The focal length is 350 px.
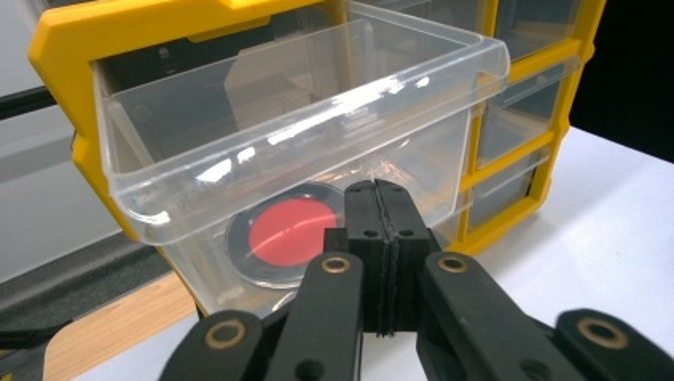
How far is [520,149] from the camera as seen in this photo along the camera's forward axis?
353 mm

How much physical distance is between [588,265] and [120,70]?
1.486 feet

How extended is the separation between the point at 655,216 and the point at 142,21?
0.547 m

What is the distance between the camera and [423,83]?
9.7 cm

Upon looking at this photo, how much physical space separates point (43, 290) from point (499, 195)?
62.54 inches

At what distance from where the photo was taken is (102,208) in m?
1.281

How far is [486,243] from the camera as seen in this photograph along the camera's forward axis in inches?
15.62

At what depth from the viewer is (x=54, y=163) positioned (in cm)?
112.4

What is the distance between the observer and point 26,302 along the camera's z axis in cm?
123.6

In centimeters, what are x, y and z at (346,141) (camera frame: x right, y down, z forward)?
(0.3, -1.3, 9.1)

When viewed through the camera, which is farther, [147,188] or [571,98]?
[571,98]

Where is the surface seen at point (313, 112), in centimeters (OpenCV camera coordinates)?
(-0.6, -2.0, 8.6)

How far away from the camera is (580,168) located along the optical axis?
1.632 ft

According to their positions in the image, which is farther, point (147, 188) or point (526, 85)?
point (526, 85)

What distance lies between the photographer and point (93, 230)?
4.286 feet

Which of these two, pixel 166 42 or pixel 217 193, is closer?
pixel 217 193

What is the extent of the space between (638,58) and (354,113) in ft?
3.707

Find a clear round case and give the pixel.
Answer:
(289, 231)
